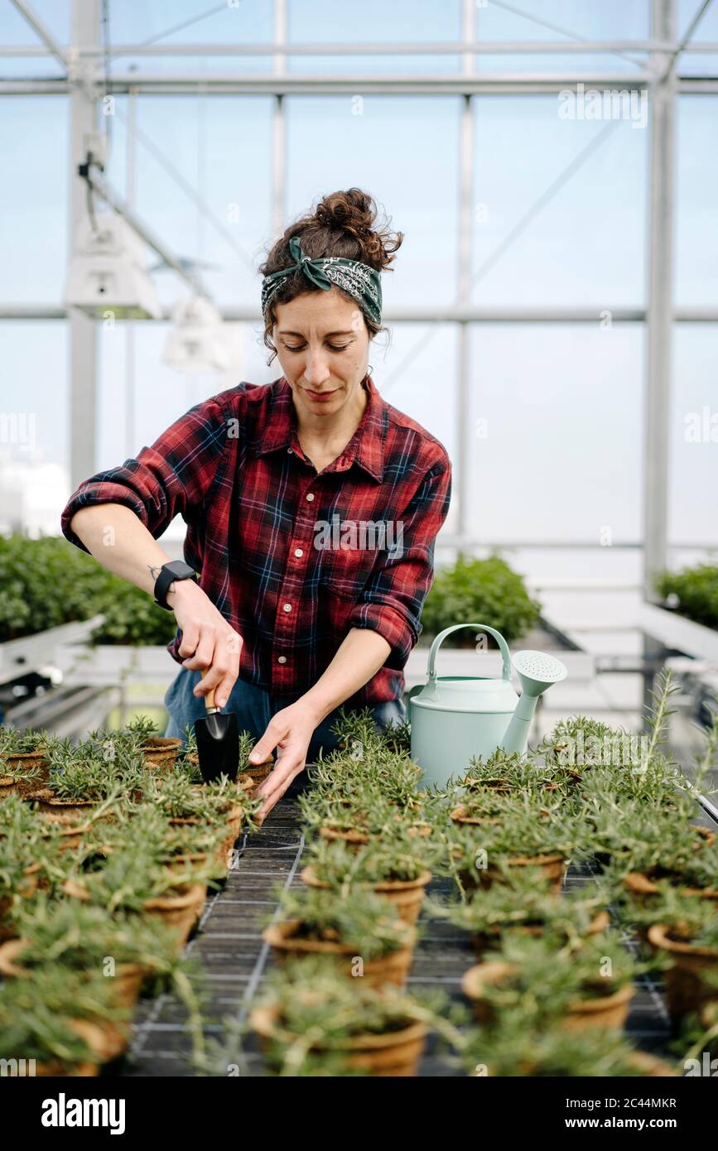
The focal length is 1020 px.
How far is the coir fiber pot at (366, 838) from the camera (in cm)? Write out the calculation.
Edge pixels: (318, 835), (427, 836)
True size: about 12.4 cm
Size in the image = sqrt((427 - 318)^2 + (836 - 835)^2) = 109 px
Depth = focal length * true size / size in the image = 1020 * 12.4 / 109 = 116.0 cm
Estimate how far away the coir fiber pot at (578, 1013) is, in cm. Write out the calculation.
Edge pixels: (461, 988), (632, 1000)
True size: about 13.2 cm
Size in the image = sqrt((632 - 461)^2 + (1000 - 988)^2) = 171 px
Depth = focal length * true size / size in the image = 1020 * 13.2 / 171 = 78.7 cm
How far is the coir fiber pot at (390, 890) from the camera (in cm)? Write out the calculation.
Edge pixels: (306, 867), (421, 909)
True size: about 12.0 cm
Size in the image = sqrt((421 - 306)^2 + (909 - 867)^2) = 122 px
Depth = focal length * true size / size in the image = 1020 * 12.0 / 122 = 100.3 cm
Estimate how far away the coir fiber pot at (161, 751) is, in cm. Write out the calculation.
Edge pixels: (141, 748), (180, 748)
True size: about 6.1 cm
Size in the image = 180 - 141 = 39 px
Depth = focal length * true size / size in the image = 1020 * 6.1 / 39 = 159.5 cm
